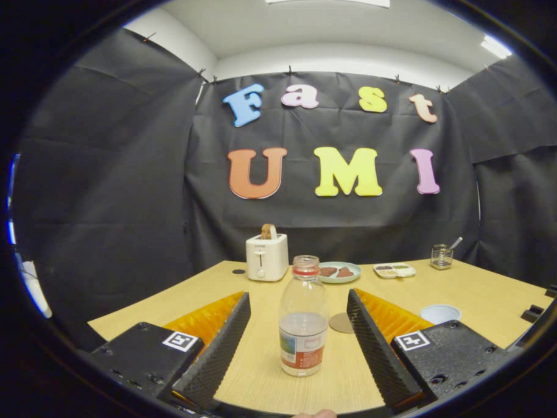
What's the z-distance of the bottle @ (303, 322) from the camera?
a) 170 millimetres
b) 21 millimetres
c) 42 millimetres
d) 84 millimetres

a)

How far is the round brown coaster @ (340, 322) from the bottle @ (303, 322)?
a) 149 millimetres
b) 243 millimetres
c) 395 millimetres
d) 92 millimetres

b)

I'd like to know the distance between the white toaster @ (266, 256) and the pale green plate @ (339, 272).
a) 463 millimetres
b) 277 millimetres

b)

Which one's further back, pixel (446, 203) or the white toaster @ (266, 256)?
a) pixel (446, 203)
b) the white toaster @ (266, 256)

a)

